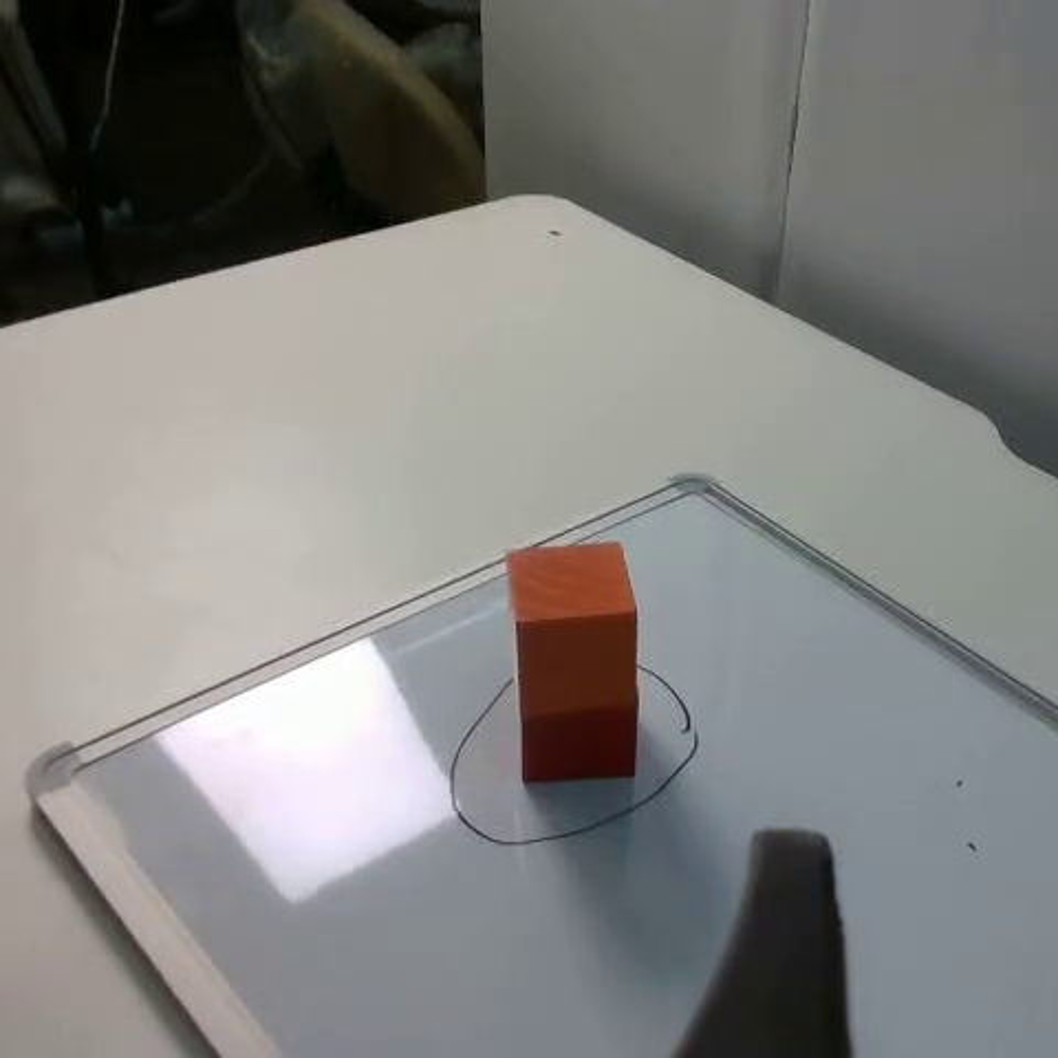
I'd like to know the width of the orange cube. Measure in centimeters. Tell me briefly.
Close to 4.8 cm.
Length of the orange cube (longest side) (centimeters)? Tell me briefly.
Somewhere around 10.5 cm.
Tell me the distance from the viewpoint to the orange cube. Measure in centimeters. Tell me briefly.
54.4 cm.
